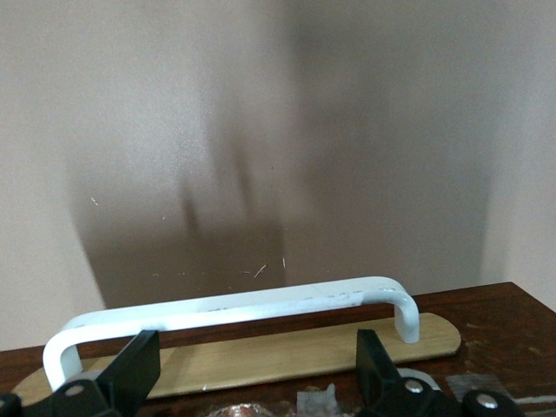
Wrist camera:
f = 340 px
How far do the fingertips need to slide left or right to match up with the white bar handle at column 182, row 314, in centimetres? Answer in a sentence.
The side-to-side move that centers the gripper on the white bar handle at column 182, row 314 is 3.3 cm left.
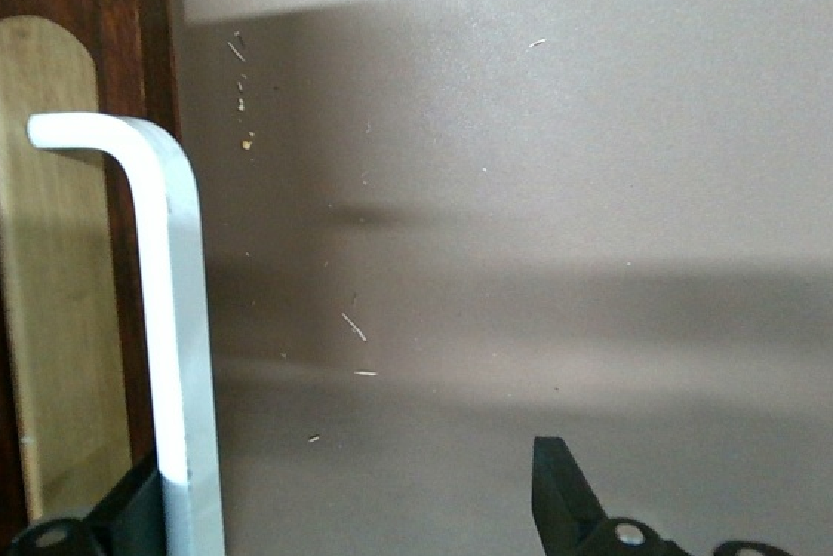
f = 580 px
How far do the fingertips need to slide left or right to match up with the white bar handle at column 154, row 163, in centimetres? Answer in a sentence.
The side-to-side move that centers the gripper on the white bar handle at column 154, row 163 is 4.0 cm left.
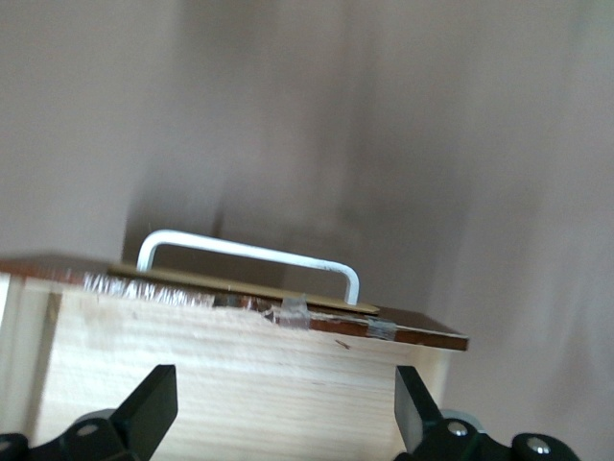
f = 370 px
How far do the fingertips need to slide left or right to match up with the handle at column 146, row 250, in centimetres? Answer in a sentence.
The side-to-side move that centers the gripper on the handle at column 146, row 250 is 14.2 cm left.
